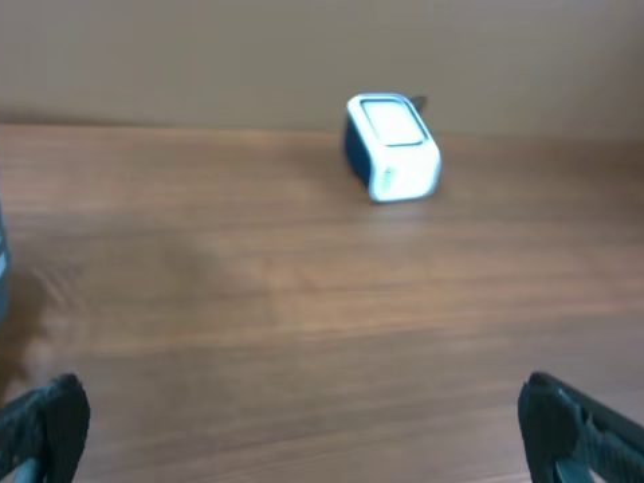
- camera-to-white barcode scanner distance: 51 cm.
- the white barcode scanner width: 11 cm.
